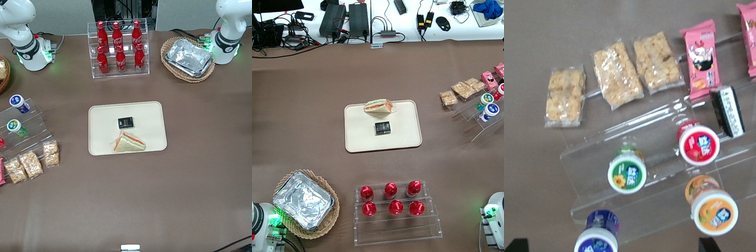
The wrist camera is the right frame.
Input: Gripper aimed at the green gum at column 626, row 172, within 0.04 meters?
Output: Yes.
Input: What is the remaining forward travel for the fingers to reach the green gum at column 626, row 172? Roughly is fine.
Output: 0.25 meters.
